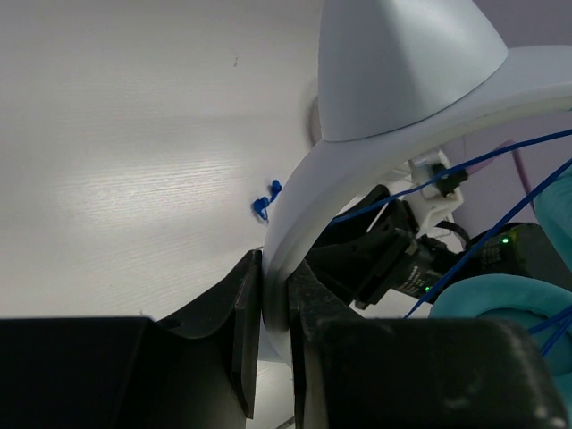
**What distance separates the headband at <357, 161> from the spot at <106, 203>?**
37.7 cm

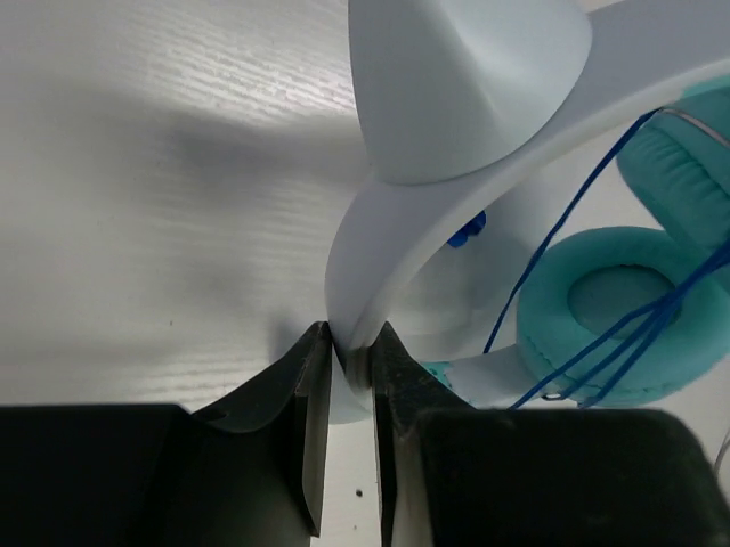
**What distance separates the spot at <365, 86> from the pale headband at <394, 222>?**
3.0 cm

